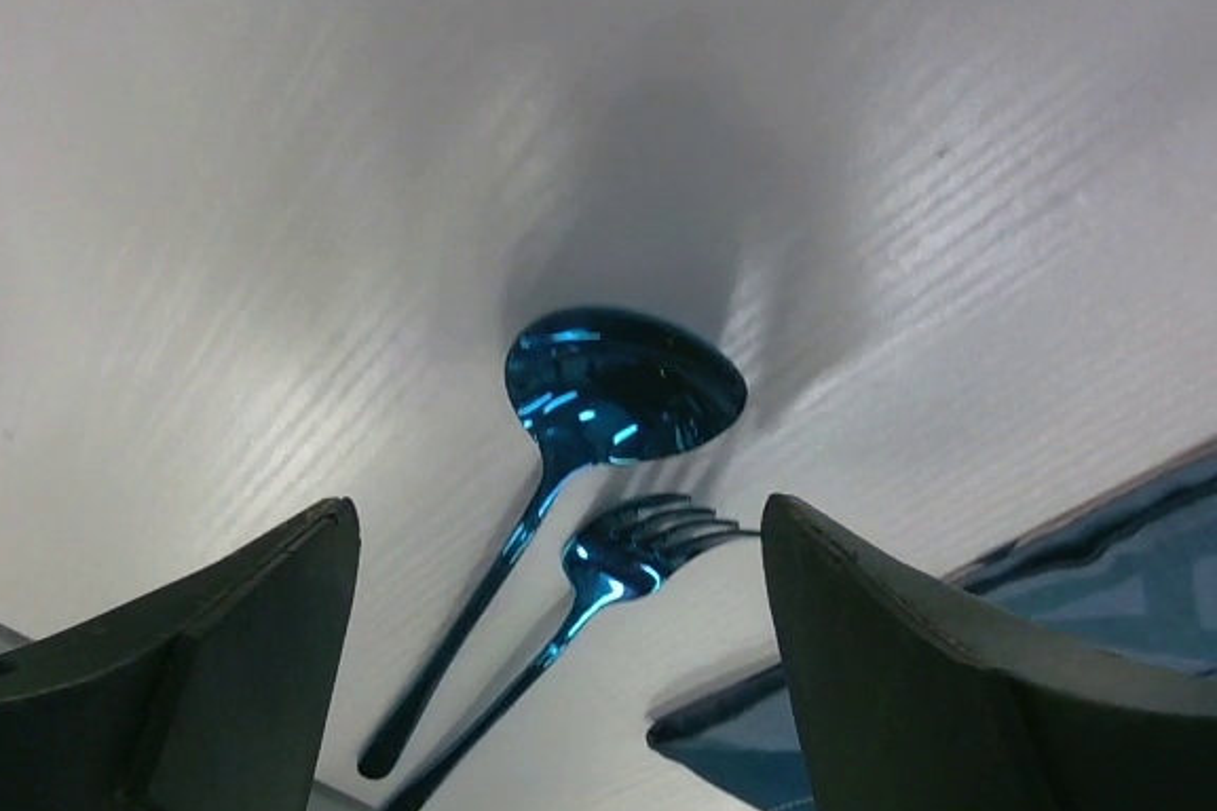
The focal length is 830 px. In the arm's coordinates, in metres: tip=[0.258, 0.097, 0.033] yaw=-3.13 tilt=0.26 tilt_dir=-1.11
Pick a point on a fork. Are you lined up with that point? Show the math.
Fork: pixel (637, 543)
Going straight down, the gripper lands at: (567, 459)
Error right in the picture ≈ 0.015 m
Error up in the picture ≈ -0.024 m
Picture right, in the arm's axes = (cos(yaw), sin(yaw)) = (cos(-3.13), sin(-3.13)) = (-1.000, -0.012)
Picture up, in the arm's axes = (-sin(yaw), cos(yaw)) = (0.012, -1.000)
Move = error right × picture right + error up × picture up = 0.015 × (-1.000, -0.012) + (-0.024) × (0.012, -1.000) = (-0.015, 0.024) m
New position = tip + move = (0.258, 0.097) + (-0.015, 0.024) = (0.243, 0.121) m
Distance to move = √((-0.015)² + 0.024²) = 0.028 m
Lined up (within 0.02 m)? 0.028 ≥ 0.02, so no
